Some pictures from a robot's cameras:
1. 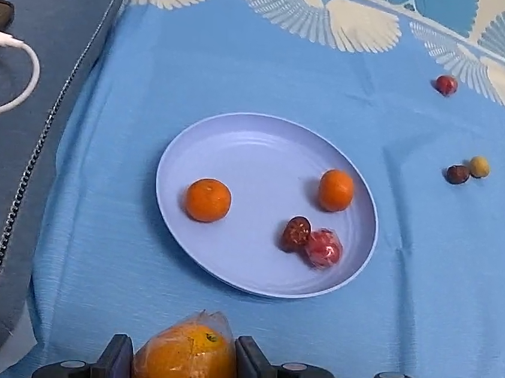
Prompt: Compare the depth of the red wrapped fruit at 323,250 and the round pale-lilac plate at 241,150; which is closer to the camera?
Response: the red wrapped fruit

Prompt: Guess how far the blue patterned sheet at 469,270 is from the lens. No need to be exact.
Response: about 38 cm

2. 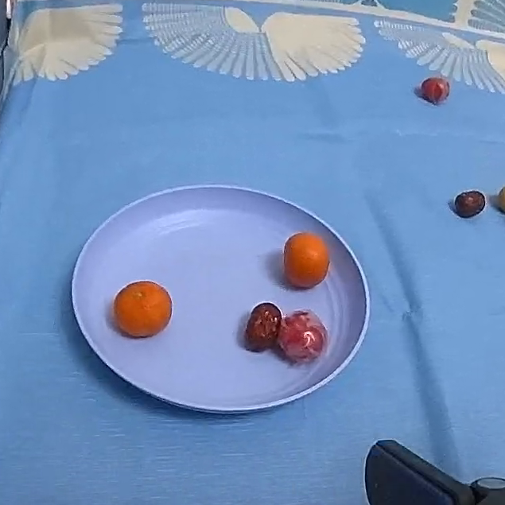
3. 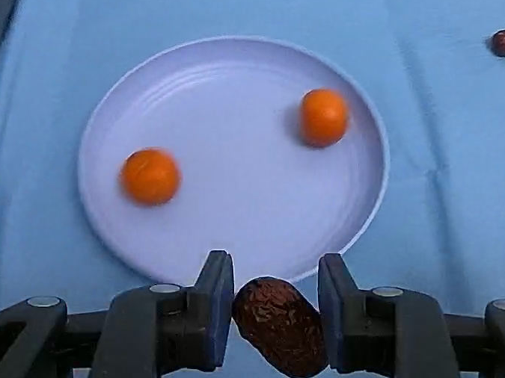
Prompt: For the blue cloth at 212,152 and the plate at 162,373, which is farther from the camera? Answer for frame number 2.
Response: the blue cloth

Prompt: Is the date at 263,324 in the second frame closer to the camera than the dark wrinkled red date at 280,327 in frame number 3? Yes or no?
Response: no

